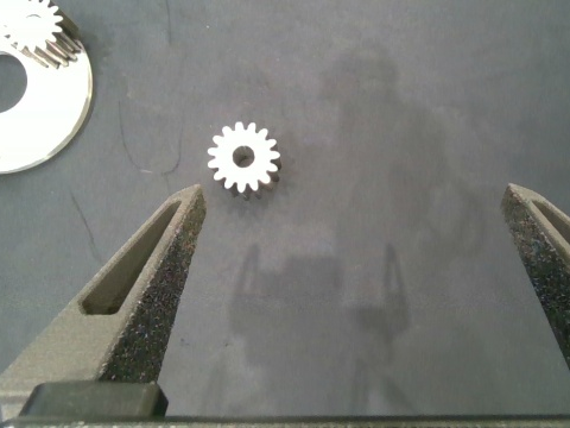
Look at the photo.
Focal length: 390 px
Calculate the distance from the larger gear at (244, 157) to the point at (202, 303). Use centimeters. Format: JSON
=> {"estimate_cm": 11.3}
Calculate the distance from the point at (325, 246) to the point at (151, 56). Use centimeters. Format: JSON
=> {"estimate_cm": 20.5}
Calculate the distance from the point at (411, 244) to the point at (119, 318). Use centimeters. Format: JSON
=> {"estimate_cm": 25.0}
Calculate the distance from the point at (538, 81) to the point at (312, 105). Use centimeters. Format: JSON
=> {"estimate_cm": 19.0}
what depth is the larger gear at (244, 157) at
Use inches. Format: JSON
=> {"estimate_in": 11.5}
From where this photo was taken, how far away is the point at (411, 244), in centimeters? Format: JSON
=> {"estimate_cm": 29.2}
